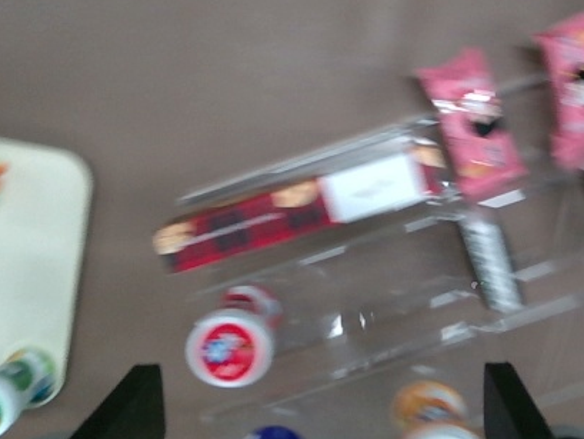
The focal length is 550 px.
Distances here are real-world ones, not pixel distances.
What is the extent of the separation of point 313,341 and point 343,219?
18.4 cm

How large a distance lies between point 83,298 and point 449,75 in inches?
16.82

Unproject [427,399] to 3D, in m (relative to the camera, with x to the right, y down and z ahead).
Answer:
(0.099, 0.131, 0.402)

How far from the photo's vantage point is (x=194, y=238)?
0.464 metres

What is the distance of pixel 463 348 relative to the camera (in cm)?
57.0

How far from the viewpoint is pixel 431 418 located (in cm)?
37.5

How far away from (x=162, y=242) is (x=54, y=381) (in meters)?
0.244

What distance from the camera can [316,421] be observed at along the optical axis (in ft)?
1.963

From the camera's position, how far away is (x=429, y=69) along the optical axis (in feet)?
1.732

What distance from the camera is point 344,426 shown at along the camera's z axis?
59.6cm

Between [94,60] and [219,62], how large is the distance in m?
0.122

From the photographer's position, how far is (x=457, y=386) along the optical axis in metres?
0.577

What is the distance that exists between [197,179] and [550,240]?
36.6 centimetres

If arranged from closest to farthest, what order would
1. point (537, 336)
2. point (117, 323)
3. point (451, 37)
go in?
point (451, 37) < point (537, 336) < point (117, 323)

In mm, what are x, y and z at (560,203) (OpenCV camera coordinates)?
(275, -15, 535)

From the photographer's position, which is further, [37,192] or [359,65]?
[37,192]

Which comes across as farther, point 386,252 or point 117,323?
point 117,323

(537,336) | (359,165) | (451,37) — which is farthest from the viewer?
(537,336)

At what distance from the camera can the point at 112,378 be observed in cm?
61.2

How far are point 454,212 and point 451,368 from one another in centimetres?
16.7

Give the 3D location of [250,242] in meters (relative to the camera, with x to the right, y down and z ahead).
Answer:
(-0.033, 0.018, 0.460)

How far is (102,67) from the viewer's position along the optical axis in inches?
21.98

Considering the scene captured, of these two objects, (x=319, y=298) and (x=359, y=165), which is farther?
(x=319, y=298)
